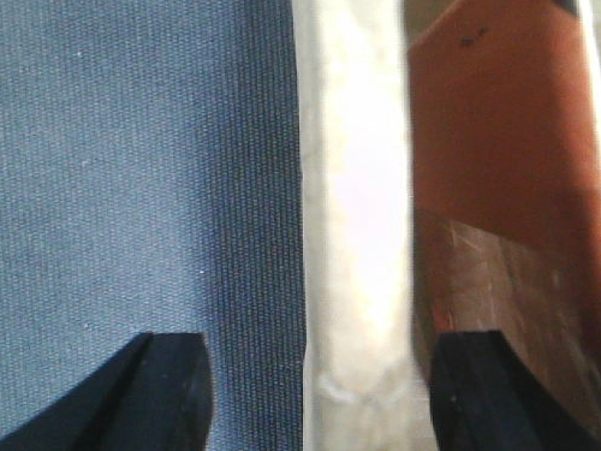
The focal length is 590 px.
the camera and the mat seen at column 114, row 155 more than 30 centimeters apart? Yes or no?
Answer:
no
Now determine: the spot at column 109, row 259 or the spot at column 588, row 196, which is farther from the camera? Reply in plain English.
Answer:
the spot at column 109, row 259
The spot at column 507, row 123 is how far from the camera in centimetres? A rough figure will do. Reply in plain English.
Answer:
Roughly 13 centimeters from the viewpoint.
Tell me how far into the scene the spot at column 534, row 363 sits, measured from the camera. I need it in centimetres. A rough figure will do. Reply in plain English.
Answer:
That's 14 centimeters.
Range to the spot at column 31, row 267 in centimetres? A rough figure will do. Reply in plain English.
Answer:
The spot at column 31, row 267 sits about 25 centimeters away.
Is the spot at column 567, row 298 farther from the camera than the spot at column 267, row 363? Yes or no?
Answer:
no
